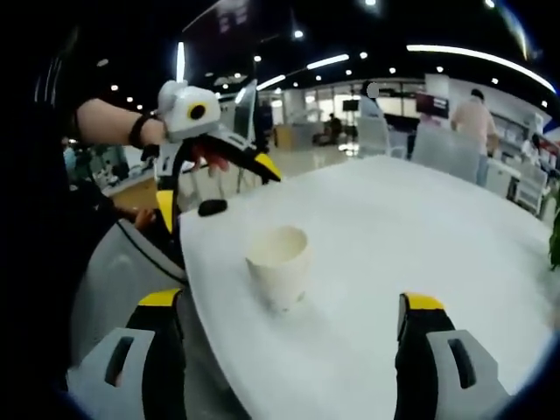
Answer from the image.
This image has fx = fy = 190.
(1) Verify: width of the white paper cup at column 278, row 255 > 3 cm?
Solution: Yes
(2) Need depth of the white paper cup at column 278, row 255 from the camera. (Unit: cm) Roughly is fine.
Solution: About 21 cm
